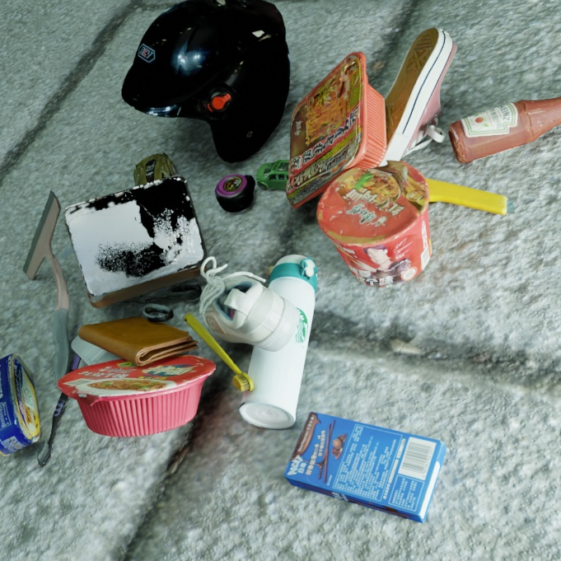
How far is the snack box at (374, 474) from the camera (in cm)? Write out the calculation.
Edge pixels: (296, 442), (436, 483)
True span parallel to the image plane ≈ 15.8 cm
Apparent span = √((436 − 296)² + (483 − 442)²) = 146 px
Focal length ≈ 760 px
Depth = focal length × true span / apparent span = 760 × 15.8 / 146 = 82.2 cm
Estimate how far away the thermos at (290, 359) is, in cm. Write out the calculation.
Edge pixels: (295, 254), (264, 427)
True span parallel to the image plane ≈ 21.8 cm
Apparent span = √((295 − 264)² + (427 − 254)²) = 176 px
Depth = focal length × true span / apparent span = 760 × 21.8 / 176 = 94.1 cm
